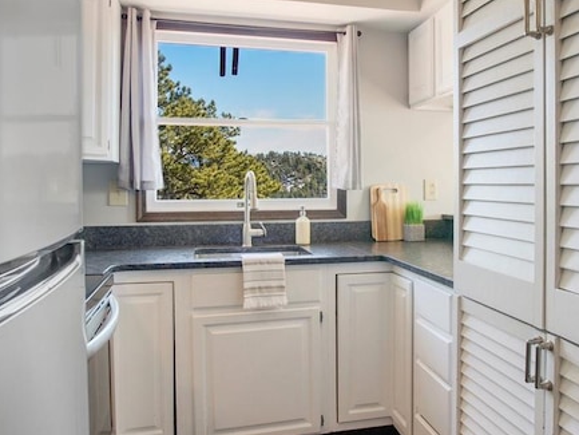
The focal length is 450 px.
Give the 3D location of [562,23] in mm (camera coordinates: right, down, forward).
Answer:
(614, -436, 965)

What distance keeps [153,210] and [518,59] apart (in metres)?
1.98

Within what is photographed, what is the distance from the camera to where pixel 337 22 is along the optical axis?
2506 mm

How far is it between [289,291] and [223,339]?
1.15 ft

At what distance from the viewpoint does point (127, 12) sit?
2.31 m

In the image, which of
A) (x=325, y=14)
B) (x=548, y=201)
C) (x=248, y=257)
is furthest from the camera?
(x=325, y=14)

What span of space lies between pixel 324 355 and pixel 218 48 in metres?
1.76

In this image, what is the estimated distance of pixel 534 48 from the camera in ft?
3.42

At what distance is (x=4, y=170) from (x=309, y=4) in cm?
199

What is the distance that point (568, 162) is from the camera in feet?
3.14

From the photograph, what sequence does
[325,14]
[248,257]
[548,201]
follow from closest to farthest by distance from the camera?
[548,201], [248,257], [325,14]

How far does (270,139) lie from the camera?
2.68m

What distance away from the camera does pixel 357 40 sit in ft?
8.32

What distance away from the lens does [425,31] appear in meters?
2.43

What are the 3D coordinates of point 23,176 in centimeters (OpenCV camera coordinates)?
(-37, -6, 65)

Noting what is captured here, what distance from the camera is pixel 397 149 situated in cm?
269

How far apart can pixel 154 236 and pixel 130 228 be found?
0.13m

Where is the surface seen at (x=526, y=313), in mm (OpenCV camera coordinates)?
(591, 239, 1108)

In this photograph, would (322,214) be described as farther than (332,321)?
Yes

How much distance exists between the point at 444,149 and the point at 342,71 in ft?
2.62

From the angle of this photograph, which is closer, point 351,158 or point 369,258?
point 369,258

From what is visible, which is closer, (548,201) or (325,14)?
(548,201)

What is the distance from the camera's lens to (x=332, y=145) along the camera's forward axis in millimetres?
2733
